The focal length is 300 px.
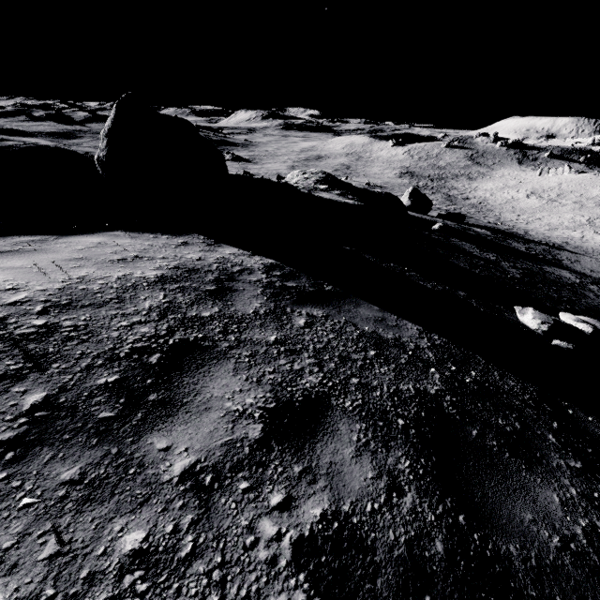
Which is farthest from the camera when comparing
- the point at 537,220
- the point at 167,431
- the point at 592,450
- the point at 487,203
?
the point at 487,203

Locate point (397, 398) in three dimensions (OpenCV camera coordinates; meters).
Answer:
(0.87, 0.88, 2.67)

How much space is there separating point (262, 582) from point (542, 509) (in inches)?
78.6

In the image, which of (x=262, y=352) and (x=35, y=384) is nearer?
(x=35, y=384)

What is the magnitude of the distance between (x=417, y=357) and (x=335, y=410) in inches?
64.6

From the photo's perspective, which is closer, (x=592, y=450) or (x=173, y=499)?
(x=173, y=499)

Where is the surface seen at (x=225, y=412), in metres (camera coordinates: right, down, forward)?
(-0.50, 0.76, 2.03)

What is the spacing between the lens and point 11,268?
122 inches

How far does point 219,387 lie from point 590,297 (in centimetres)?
1811

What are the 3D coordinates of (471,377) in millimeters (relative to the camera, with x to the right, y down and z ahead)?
(2017, 912, 3537)

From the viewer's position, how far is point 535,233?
116 ft

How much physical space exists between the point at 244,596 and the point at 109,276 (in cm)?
320

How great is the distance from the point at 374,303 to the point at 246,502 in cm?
371

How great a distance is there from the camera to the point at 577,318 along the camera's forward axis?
25.4 ft

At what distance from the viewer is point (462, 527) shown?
1746mm

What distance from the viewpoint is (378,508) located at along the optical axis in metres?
1.70

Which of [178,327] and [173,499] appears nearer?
[173,499]

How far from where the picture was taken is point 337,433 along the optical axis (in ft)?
6.95

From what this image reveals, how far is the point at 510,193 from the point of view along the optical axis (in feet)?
222

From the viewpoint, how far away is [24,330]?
223cm

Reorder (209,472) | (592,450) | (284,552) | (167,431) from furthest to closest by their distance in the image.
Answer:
(592,450), (167,431), (209,472), (284,552)

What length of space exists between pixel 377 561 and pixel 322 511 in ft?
1.06

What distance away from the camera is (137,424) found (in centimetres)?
178
